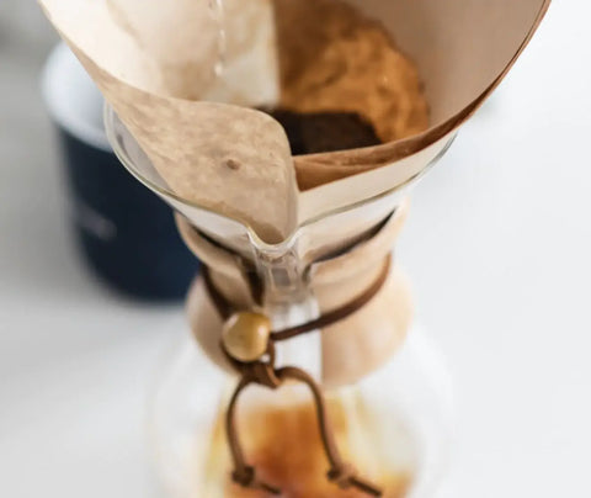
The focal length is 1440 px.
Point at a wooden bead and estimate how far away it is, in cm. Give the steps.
Location: (246, 335)
Endpoints: (234, 358), (259, 313)
Size in pixels = sqrt((259 - 234)^2 + (358 - 313)^2) = 51 px
Physical size ≈ 1.8 cm
Depth = focal length * physical size / size in pixels = 1440 * 1.8 / 51 = 50.8 cm
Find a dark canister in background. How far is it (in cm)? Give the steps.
Location: (112, 195)
Endpoints: (48, 59), (161, 298)
Size in pixels = sqrt((161 - 48)^2 + (298 - 59)^2) = 264 px
Physical size ≈ 12.5 cm
Depth = focal length * physical size / size in pixels = 1440 * 12.5 / 264 = 68.2 cm
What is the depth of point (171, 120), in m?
0.440
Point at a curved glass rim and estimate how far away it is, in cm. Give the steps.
Location: (241, 223)
Endpoints: (118, 159), (416, 181)
Size in pixels = sqrt((416 - 118)^2 + (181 - 159)^2) = 299 px
Physical size ≈ 10.5 cm
Depth = focal length * physical size / size in pixels = 1440 * 10.5 / 299 = 50.6 cm
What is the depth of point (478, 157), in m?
0.778
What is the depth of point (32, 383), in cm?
67.7
